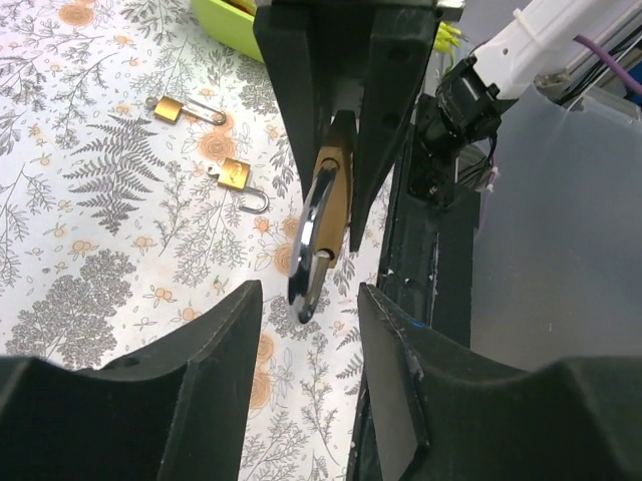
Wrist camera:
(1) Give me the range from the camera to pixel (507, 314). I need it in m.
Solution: approximately 0.52 m
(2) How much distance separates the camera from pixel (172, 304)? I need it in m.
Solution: approximately 0.40 m
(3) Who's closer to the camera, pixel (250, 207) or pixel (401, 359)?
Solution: pixel (401, 359)
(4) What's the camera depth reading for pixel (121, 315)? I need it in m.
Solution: approximately 0.39 m
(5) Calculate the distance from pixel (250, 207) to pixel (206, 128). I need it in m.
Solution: approximately 0.12 m
